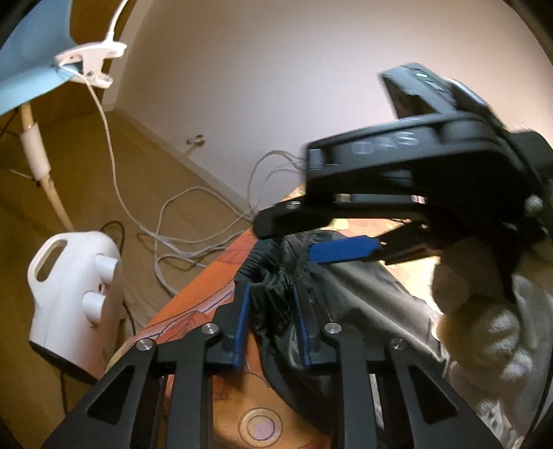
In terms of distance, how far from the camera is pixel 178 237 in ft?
1.81

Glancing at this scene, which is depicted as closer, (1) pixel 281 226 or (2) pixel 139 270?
(1) pixel 281 226

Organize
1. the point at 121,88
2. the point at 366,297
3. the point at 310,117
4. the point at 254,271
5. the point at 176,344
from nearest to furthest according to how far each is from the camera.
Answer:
the point at 176,344
the point at 254,271
the point at 366,297
the point at 310,117
the point at 121,88

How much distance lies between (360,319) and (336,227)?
5.63 inches

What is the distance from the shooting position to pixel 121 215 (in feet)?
1.60

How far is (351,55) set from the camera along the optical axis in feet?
1.43

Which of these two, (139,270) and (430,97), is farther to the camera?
(139,270)

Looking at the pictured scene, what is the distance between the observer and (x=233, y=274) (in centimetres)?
14.4

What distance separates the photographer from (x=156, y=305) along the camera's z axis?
1.284 feet

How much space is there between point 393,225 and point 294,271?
336mm

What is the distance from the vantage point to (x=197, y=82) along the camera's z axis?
63.5 cm

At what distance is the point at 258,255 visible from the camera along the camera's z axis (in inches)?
5.43

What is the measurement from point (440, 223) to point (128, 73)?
1307 millimetres

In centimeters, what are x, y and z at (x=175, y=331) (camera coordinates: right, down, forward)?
(-5.2, 5.6, 9.5)

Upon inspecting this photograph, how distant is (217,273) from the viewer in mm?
140

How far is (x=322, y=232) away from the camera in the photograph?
181 mm

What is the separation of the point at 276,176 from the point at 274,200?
8.5 cm

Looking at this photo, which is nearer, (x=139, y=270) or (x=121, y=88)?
(x=139, y=270)

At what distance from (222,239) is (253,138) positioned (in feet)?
1.09

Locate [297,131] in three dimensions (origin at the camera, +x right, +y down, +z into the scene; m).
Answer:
(0.063, -0.274, 0.597)

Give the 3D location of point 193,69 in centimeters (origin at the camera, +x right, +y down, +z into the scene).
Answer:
(-30.5, -58.0, 61.8)

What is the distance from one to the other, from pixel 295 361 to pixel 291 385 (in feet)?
0.05

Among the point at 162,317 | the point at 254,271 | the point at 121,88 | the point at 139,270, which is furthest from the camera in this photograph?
the point at 121,88
